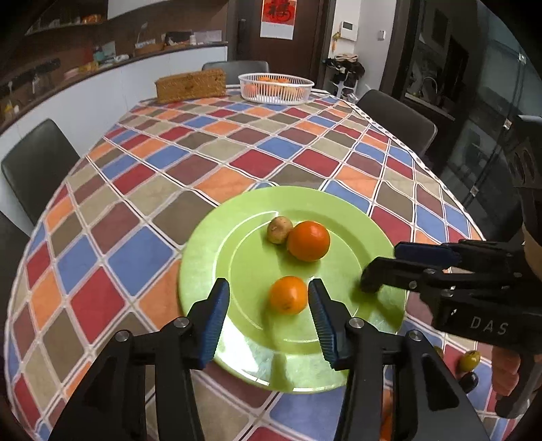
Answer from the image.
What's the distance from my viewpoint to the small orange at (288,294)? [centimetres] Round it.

~15 cm.

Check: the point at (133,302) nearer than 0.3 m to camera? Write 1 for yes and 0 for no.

1

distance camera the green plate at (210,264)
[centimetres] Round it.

~18 cm.

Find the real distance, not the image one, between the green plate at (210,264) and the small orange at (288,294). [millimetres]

~78 mm.

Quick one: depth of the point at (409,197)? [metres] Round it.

~0.31 m.

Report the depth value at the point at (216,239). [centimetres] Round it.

~20 cm.

